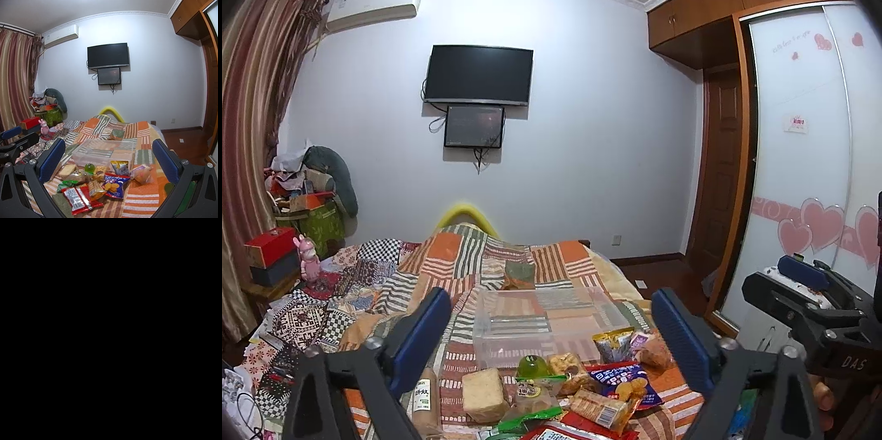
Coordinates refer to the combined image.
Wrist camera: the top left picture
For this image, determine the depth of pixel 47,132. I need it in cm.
116
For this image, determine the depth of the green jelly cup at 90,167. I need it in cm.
36
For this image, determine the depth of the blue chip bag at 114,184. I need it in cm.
24
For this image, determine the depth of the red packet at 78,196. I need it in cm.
21
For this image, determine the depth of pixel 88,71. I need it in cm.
181
